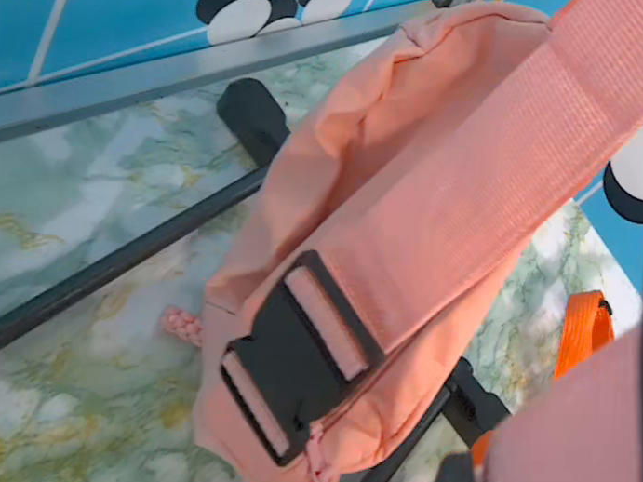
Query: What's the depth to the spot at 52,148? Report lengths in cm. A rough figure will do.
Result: 42 cm
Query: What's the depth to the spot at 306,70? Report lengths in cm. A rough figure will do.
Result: 54 cm
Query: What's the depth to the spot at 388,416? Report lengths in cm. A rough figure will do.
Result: 27 cm
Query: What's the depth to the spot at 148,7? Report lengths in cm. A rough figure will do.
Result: 45 cm
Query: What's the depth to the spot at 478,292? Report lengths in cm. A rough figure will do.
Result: 23 cm
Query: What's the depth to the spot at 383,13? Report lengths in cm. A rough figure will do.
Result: 63 cm
